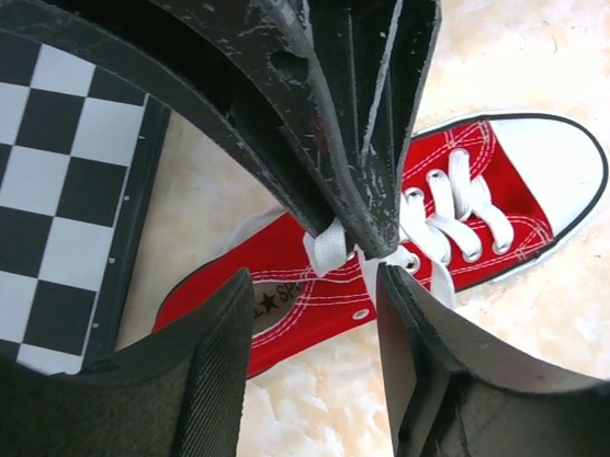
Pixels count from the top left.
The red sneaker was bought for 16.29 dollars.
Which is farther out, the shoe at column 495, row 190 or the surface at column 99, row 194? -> The surface at column 99, row 194.
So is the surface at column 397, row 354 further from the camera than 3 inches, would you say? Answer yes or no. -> Yes.
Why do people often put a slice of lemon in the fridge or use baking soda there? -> They do it to help reduce unpleasant smells.
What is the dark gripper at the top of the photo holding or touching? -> It is gripping a white shoelace.
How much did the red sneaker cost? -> 16.29 dollars
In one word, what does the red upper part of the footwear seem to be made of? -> Canvas
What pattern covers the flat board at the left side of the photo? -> Black and white checkerboard
